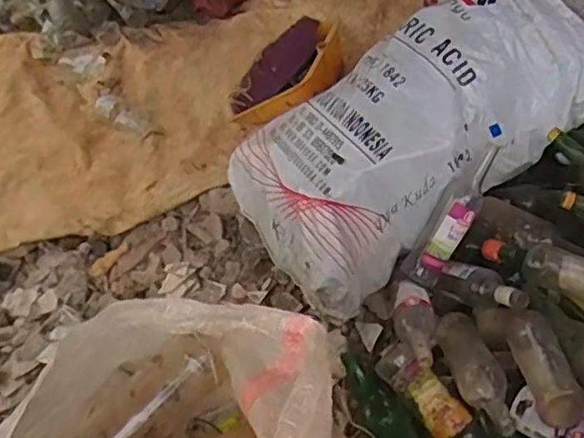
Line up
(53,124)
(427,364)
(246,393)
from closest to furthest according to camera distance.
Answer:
1. (246,393)
2. (427,364)
3. (53,124)

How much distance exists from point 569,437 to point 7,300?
1087 millimetres

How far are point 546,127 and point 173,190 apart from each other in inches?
30.92

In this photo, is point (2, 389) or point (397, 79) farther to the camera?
point (2, 389)

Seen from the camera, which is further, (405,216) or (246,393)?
(405,216)

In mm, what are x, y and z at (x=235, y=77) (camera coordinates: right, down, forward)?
(-131, -346, 1581)

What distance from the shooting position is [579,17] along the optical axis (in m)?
1.072

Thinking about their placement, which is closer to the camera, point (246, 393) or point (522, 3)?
point (246, 393)

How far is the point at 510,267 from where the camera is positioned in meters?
1.028

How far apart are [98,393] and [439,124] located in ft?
2.264

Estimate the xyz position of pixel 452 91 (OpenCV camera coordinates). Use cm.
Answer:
(27.9, -22.2, 106.4)

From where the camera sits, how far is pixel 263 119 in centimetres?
145.6

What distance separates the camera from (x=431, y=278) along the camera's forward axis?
1096 mm

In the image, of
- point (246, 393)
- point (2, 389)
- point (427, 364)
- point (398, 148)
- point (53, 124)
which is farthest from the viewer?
point (53, 124)

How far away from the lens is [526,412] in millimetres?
878

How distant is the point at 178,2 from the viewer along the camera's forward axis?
5.732 ft

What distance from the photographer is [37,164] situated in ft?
5.030

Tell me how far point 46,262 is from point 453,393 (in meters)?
0.880

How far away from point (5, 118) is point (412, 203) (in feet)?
3.396

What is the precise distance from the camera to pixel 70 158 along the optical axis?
1.548 m

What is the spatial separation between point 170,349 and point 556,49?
88.0 cm

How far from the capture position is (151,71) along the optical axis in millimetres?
1653

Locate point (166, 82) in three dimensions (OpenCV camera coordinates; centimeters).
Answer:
(-29.7, -33.6, 161.9)
